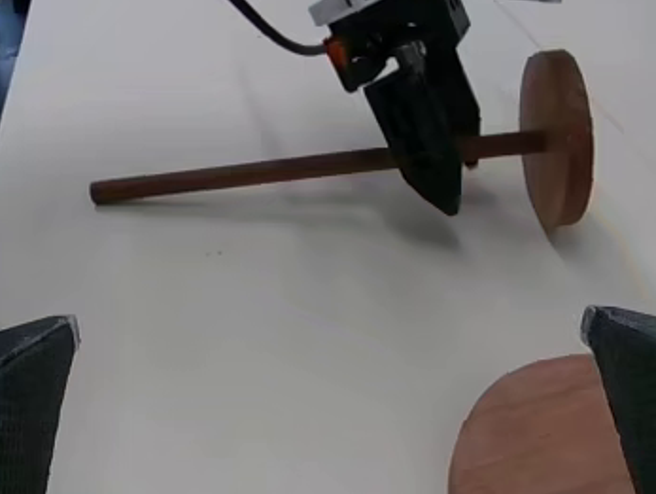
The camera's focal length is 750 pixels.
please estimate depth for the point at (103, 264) Close to 13 in.
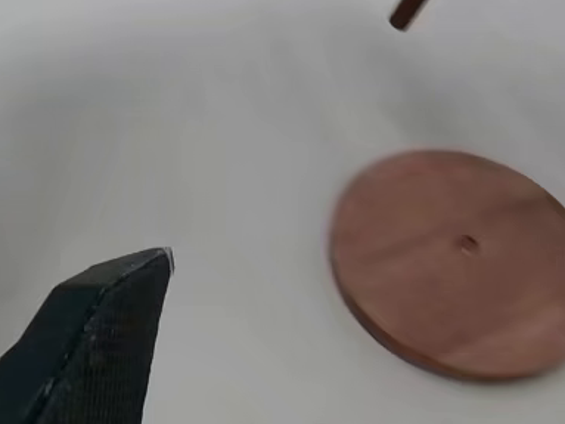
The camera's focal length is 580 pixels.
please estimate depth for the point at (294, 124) Close to 14 in.
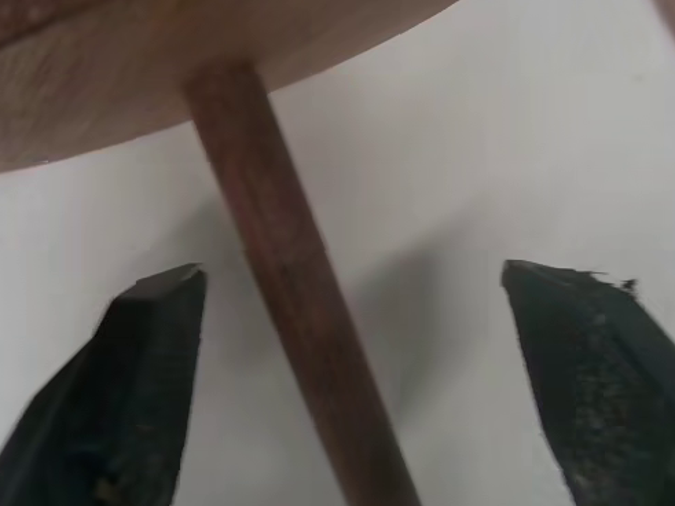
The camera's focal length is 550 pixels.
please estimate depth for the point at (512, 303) Close to 4 in.
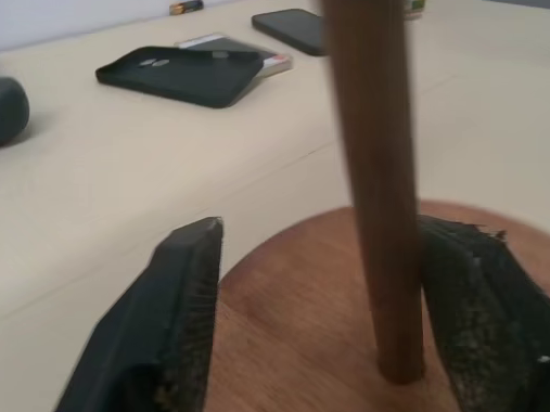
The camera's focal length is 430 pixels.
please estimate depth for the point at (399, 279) Close to 4 in.
